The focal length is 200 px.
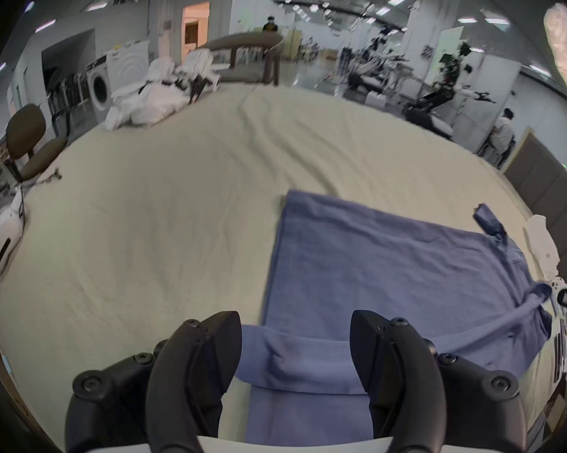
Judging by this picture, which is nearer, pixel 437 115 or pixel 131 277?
pixel 131 277

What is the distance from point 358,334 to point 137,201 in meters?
0.314

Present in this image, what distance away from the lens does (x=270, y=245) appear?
0.217 meters

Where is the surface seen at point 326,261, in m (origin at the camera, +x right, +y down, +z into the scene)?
(0.047, 0.039, 0.210)

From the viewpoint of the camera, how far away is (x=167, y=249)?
0.201m

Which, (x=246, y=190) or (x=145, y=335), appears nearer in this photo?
(x=145, y=335)

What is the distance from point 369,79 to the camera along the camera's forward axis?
8.935ft

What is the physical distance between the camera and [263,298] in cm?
18.0

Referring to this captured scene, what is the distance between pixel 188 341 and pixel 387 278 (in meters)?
0.212

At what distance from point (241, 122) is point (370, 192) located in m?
0.325

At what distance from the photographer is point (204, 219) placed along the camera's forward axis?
0.231 m

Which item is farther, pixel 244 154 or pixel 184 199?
pixel 244 154

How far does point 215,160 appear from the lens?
0.309 metres

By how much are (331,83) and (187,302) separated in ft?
14.408

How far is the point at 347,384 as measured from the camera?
132mm

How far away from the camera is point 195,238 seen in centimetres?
21.4

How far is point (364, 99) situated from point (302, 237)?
11.571 feet

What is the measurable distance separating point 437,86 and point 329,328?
9.651 ft

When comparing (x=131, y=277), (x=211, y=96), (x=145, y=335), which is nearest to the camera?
(x=145, y=335)

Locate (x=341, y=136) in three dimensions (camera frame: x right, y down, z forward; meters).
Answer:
(0.133, -0.212, 0.415)

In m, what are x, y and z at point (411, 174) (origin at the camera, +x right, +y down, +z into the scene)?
(0.279, -0.114, 0.358)

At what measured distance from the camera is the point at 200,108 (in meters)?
0.476

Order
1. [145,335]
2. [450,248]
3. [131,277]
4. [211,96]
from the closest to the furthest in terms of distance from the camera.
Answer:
[145,335] < [131,277] < [450,248] < [211,96]
